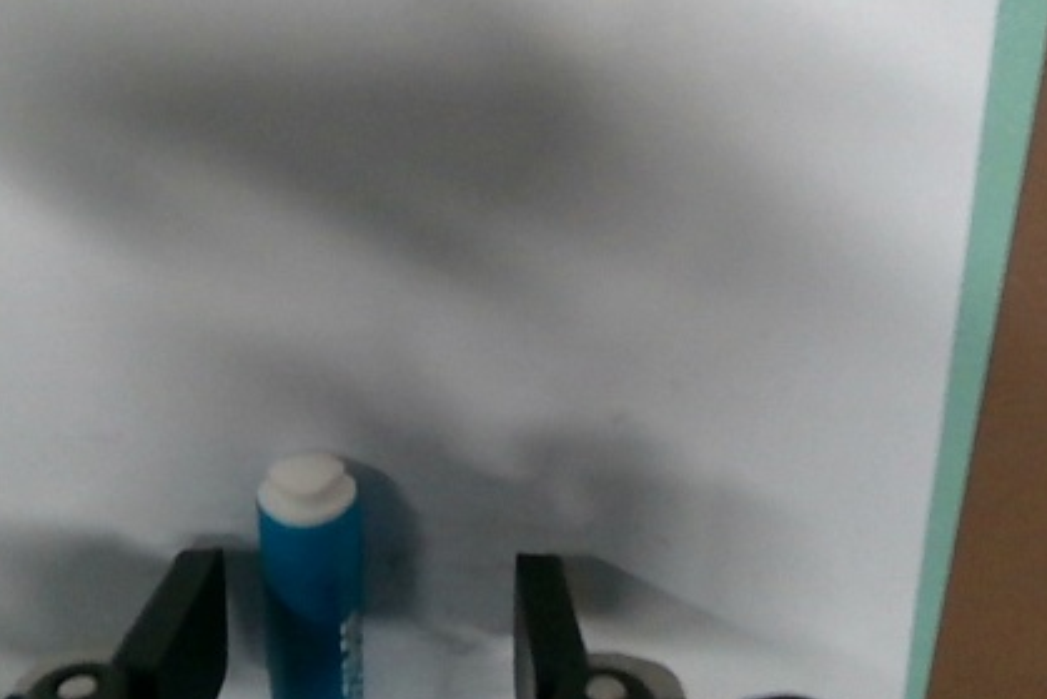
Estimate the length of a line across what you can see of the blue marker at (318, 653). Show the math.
Real size ≈ 1.5 cm
Opposite edges: (267, 654), (362, 653)
Apparent size = √((362 - 267)² + (654 - 653)²) = 95 px
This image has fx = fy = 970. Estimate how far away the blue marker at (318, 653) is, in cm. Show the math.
Distance from the camera = focal length · real size / apparent size = 970 · 1.5 / 95 = 15.3 cm
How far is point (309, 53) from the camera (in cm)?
13.6
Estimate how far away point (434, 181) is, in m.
0.142
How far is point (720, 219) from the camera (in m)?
0.144
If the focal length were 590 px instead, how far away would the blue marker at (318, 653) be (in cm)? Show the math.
Distance from the camera = focal length · real size / apparent size = 590 · 1.5 / 95 = 9.3 cm
